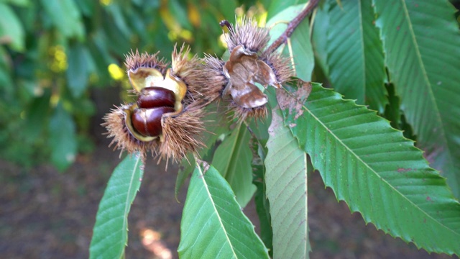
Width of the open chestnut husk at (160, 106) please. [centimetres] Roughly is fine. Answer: Something like 7 centimetres.
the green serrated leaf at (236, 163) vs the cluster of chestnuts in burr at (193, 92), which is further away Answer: The green serrated leaf, I'd say.
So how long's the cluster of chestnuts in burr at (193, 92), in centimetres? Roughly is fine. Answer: Probably 11 centimetres.
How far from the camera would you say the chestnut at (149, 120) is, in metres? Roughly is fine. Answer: About 0.35 metres.
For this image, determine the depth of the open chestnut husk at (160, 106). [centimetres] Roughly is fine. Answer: 35 centimetres or so.
